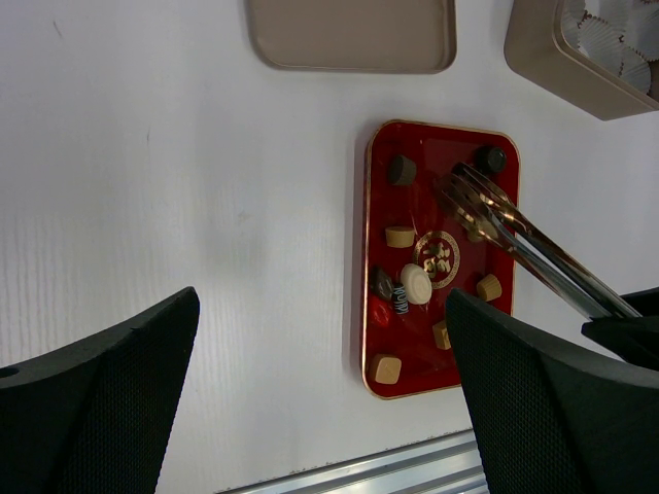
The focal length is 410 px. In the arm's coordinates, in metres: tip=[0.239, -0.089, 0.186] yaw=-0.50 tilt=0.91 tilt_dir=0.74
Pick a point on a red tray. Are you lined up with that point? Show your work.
Red tray: pixel (436, 146)
Where the gripper would land if lowered vertically: (235, 265)
Offset right in the image ~ 0.179 m
Offset up in the image ~ 0.104 m
Image right, in the arm's axes = (cos(yaw), sin(yaw)) = (cos(-0.50), sin(-0.50)) = (0.878, -0.479)
Image up, in the arm's axes = (-sin(yaw), cos(yaw)) = (0.479, 0.878)
Move = offset right * image right + offset up * image up = 0.179 * (0.878, -0.479) + 0.104 * (0.479, 0.878) = (0.207, 0.006) m
Target = tip + move = (0.239, -0.089) + (0.207, 0.006) = (0.446, -0.083) m
Distance to move = sqrt(0.207**2 + 0.006**2) = 0.207 m
Lined up (within 0.02 m)? 0.207 >= 0.02, so no
